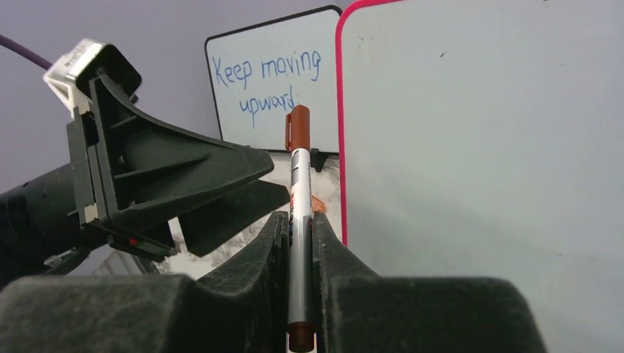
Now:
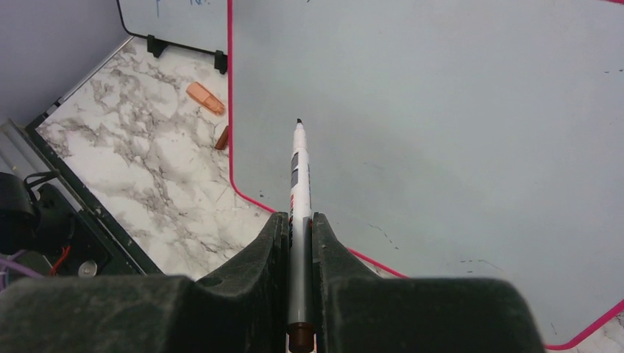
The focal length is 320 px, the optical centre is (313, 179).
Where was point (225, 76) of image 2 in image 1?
[323, 172]
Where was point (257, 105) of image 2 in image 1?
[378, 193]
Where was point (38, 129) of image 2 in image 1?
hidden
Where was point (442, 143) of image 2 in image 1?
out of view
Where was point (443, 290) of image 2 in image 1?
on the gripper
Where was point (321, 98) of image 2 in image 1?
[473, 170]
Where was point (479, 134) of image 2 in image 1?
out of view
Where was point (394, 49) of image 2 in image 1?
[600, 79]
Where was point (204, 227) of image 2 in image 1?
out of view
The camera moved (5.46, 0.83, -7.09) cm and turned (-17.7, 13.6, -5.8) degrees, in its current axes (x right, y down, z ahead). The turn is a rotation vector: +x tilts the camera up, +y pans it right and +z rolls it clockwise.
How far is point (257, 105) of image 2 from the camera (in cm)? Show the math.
Match in image 1: (378, 193)
Lens distortion: small
Without the rotation = (378, 193) rotated by (17.7, -13.6, 5.8) degrees = (305, 95)
Disparity in x = 305 - 257 = 48 px
Pixels from centre = 305 - 313 = -8 px
Depth = (focal length * move right - pixels from centre * move ahead) / disparity = (320 * 5.46 - (-8) * (-7.09)) / 48 = (1747.2 - 56.72) / 48 = 1690.48 / 48 = 35.2 cm
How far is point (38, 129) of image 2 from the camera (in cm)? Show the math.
Match in image 1: hidden, so can't triangulate
Depth ≈ 58.8 cm
